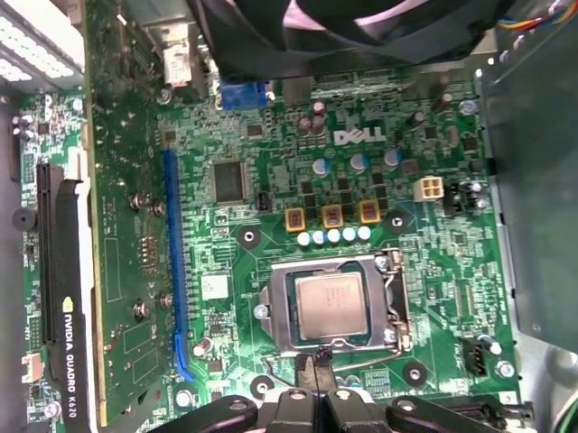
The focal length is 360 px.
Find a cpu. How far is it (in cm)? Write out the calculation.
Pixel: (331, 306)
Endpoints: (297, 309), (364, 301)
Apparent size = sqrt((364 - 297)^2 + (309 - 301)^2) = 67 px
Actual size: about 3.3 cm
Depth = focal length * actual size / apparent size = 360 * 3.3 / 67 = 17.7 cm
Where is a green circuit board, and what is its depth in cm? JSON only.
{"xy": [406, 145], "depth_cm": 18.4}
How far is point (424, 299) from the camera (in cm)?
17.7
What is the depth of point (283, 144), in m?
0.185
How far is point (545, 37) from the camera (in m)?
0.143
